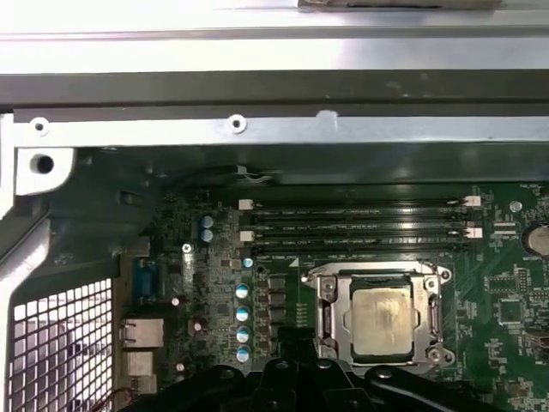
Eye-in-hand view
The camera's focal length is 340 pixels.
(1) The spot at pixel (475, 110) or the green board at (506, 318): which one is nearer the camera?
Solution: spot at pixel (475, 110)
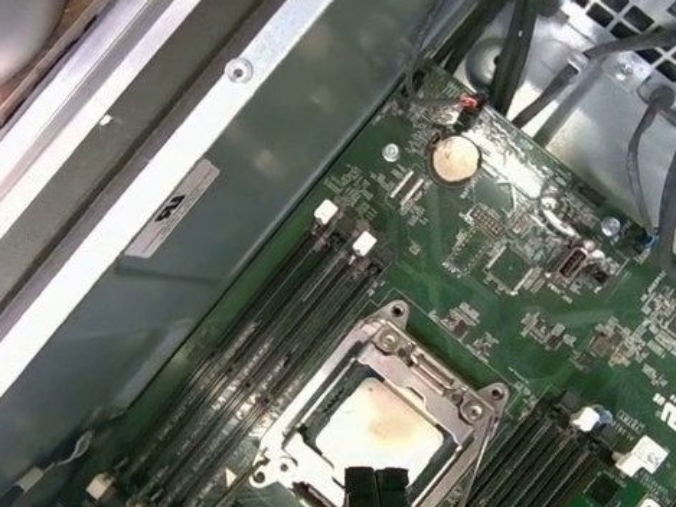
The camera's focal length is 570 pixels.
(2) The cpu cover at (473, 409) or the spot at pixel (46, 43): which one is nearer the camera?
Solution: cpu cover at (473, 409)
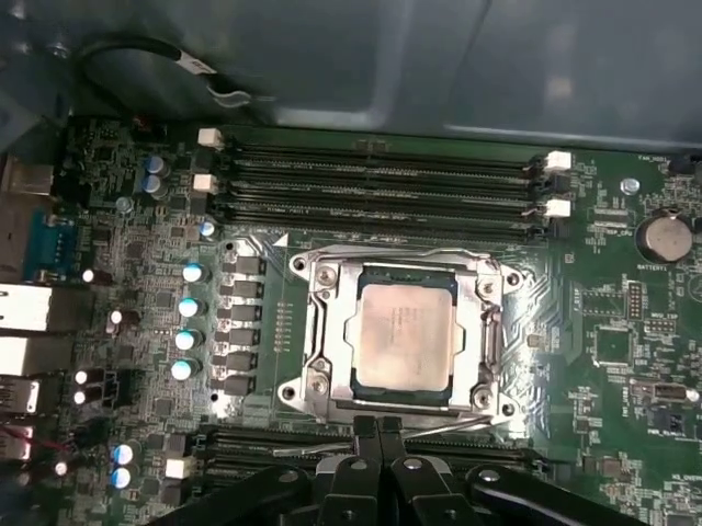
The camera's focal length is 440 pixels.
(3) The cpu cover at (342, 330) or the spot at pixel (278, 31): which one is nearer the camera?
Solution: spot at pixel (278, 31)
